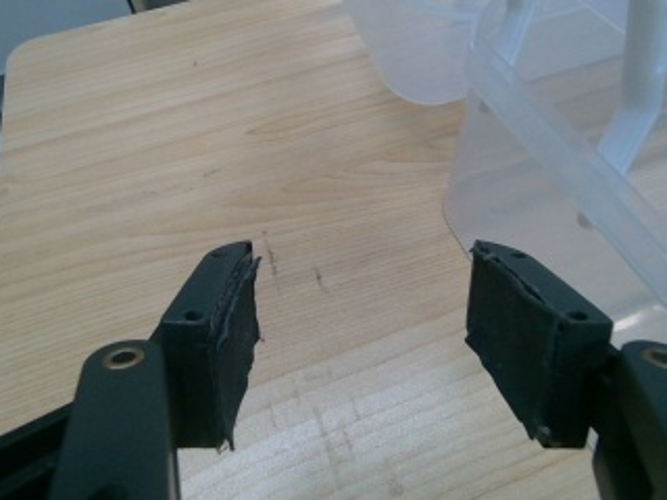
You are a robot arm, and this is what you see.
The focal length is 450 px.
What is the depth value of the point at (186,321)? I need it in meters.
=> 0.072 meters
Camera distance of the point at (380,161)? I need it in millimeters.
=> 276 millimeters
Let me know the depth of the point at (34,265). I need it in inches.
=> 9.6 inches
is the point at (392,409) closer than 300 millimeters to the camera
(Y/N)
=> Y
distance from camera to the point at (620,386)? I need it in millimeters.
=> 68 millimeters
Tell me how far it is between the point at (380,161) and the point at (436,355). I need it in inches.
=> 4.8 inches
